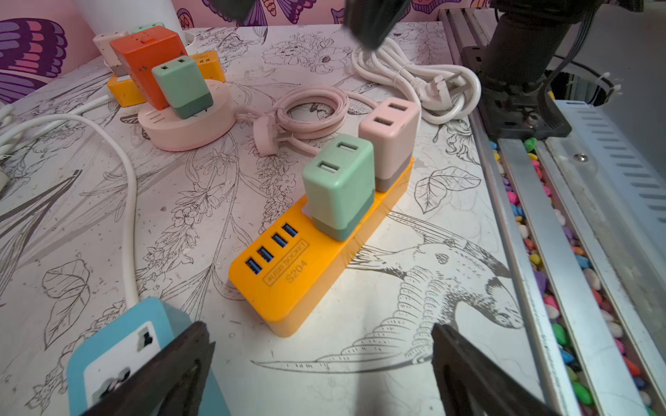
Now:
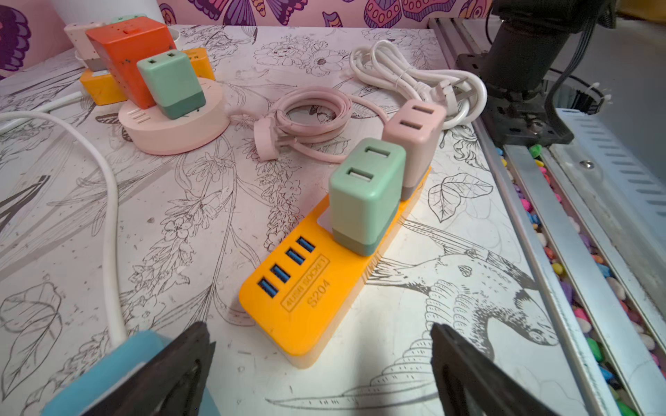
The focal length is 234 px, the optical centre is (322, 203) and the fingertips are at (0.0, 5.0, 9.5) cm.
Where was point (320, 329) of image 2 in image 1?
[294, 301]
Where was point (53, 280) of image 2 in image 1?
[84, 257]
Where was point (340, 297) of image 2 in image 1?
[314, 275]
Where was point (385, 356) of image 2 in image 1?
[358, 330]
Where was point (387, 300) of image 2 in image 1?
[365, 283]
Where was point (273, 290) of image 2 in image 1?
[257, 268]
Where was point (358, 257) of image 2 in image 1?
[334, 241]
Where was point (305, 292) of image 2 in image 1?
[284, 270]
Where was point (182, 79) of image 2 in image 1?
[191, 82]
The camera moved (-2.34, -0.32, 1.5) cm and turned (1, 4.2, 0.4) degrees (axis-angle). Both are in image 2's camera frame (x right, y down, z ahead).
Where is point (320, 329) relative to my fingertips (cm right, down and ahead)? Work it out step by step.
Match in image 1: (294, 301)
Lens distortion: small
Corrected for the turn = (294, 301) rotated by (-1, -4.2, -0.4) degrees = (277, 307)
Disparity in x = 277 - 320 = -43 px
Pixels from centre = 277 - 322 = -45 px
Depth = (focal length * move right - pixels from centre * move ahead) / disparity = (234 * (-2.34) - (-45) * 1.5) / (-43) = (-547.56 - (-67.5)) / (-43) = -480.06 / (-43) = 11.2 cm
Right of the camera ≈ -0.1 cm
Down from the camera ≈ 5.7 cm
Offset = (right, down, depth) - fingertips = (-0.1, 5.7, 11.2) - (0.0, 5.0, 9.5) = (-0.1, 0.7, 1.7) cm
Between the fingers? maybe
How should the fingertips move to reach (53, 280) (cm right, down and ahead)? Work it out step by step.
Match in image 1: (84, 257)
Lens distortion: small, but non-square pixels can throw off triangulation
Depth by eye ≈ 16.0 cm
Right of the camera ≈ -18.4 cm
Down from the camera ≈ 5.0 cm
Offset = (right, down, depth) - fingertips = (-18.4, 5.0, 16.0) - (0.0, 5.0, 9.5) = (-18.4, 0.0, 6.5) cm
Between the fingers? no
